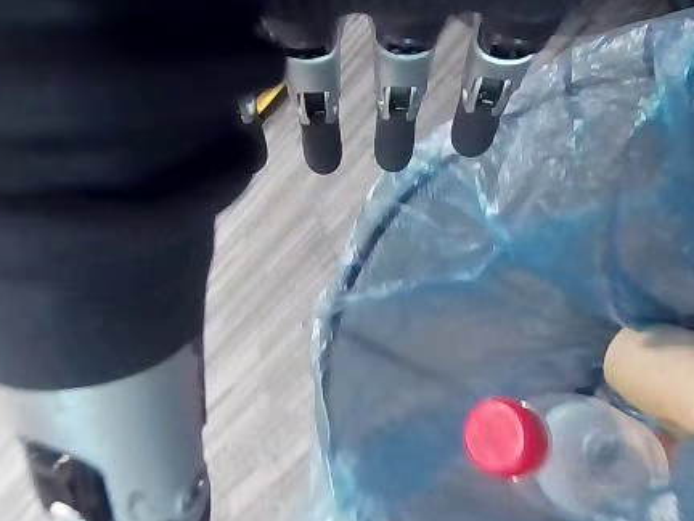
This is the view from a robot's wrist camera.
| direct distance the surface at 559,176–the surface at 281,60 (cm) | 21.7 |
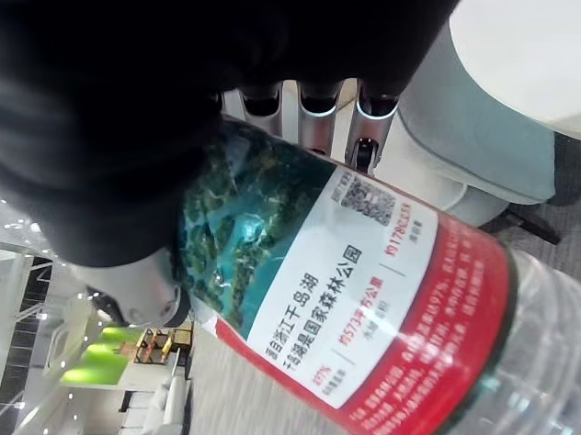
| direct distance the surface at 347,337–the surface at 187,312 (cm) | 5.3 |
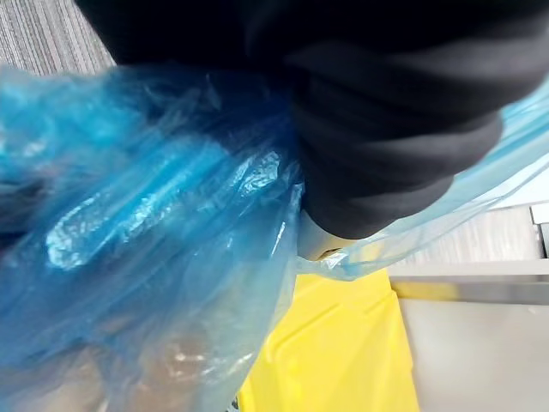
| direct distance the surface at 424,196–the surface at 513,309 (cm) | 44.8 |
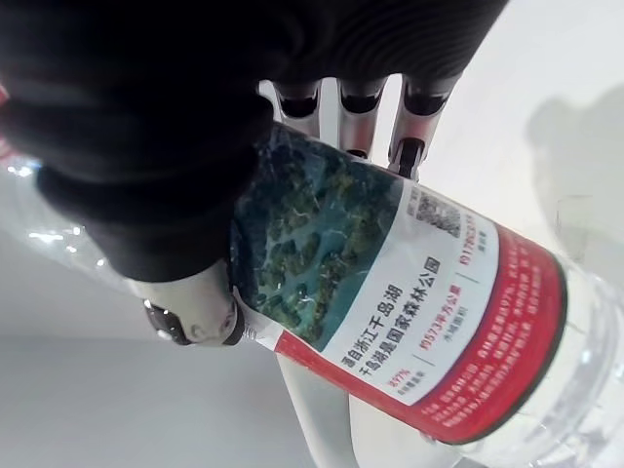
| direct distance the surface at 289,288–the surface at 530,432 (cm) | 7.2 |
